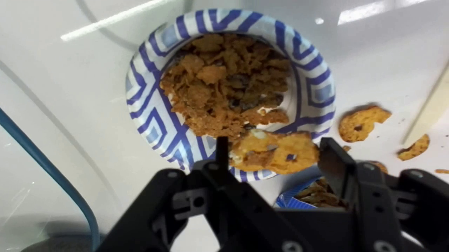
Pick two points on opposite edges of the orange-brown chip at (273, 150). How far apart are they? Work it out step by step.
Physical size: about 2.5 cm
Endpoints: (272, 172), (275, 133)
Size in pixels = sqrt((275 - 272)^2 + (172 - 133)^2) = 39 px
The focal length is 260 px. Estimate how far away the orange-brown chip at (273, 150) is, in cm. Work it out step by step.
Depth = focal length * physical size / size in pixels = 260 * 2.5 / 39 = 16.7 cm
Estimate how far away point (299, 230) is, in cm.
8.5
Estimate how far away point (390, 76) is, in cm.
19.0
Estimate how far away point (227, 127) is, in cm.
22.3
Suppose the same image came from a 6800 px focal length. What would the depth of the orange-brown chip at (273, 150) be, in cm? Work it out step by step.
Depth = focal length * physical size / size in pixels = 6800 * 2.5 / 39 = 435.9 cm
